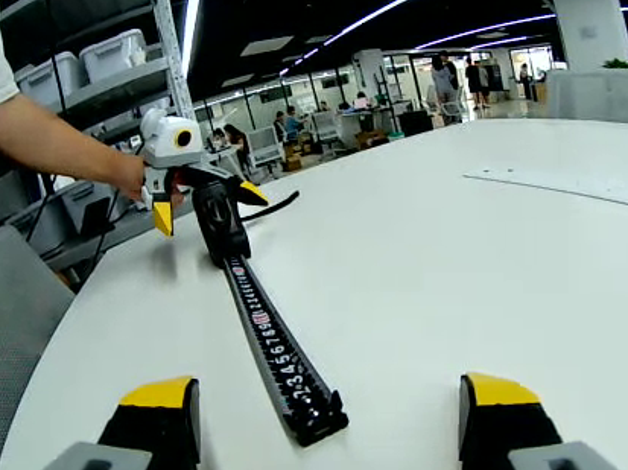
### camera to the spot at (390, 169) distance pls
Use a full sentence.
Seen from the camera, the spot at (390, 169) lies at a depth of 54.3 cm.

### Need depth of the spot at (532, 43) from the camera. Use a full sentence.
The camera sees the spot at (532, 43) at a depth of 397.5 cm.

### Can you see whether the spot at (473, 225) or the spot at (532, 276) is farther from the camera? Use a full sentence.
Out of the spot at (473, 225) and the spot at (532, 276), the one further from the camera is the spot at (473, 225).

### i need the depth for the spot at (128, 285)
Use a full sentence.
The spot at (128, 285) lies at roughly 36.6 cm from the camera.

